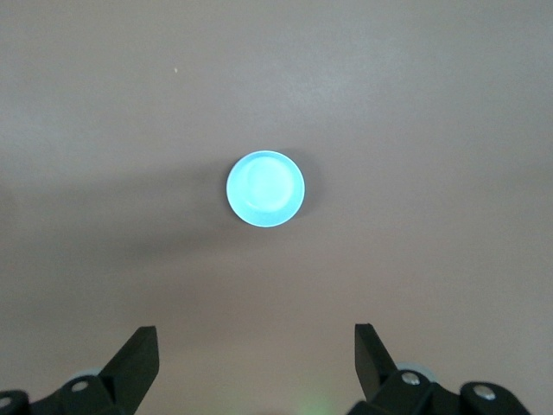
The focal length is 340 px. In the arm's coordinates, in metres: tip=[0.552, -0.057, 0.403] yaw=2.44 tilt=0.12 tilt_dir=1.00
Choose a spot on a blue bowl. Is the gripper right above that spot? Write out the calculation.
Blue bowl: at (265, 186)
Spot straight below the gripper: (265, 188)
Offset right in the image ~ 0.000 m
Offset up in the image ~ 0.004 m
Image right, in the arm's axes = (cos(yaw), sin(yaw)) = (cos(2.44), sin(2.44)) = (-0.764, 0.645)
Image up, in the arm's axes = (-sin(yaw), cos(yaw)) = (-0.645, -0.764)
Move = offset right * image right + offset up * image up = 0.000 * (-0.764, 0.645) + 0.004 * (-0.645, -0.764) = (-0.003, -0.003) m
Goal = tip + move = (0.552, -0.057) + (-0.003, -0.003) = (0.549, -0.060) m
Length of the move = sqrt((-0.003)**2 + (-0.003)**2) = 0.004 m
Lined up (within 0.02 m)? 0.004 < 0.02, so yes
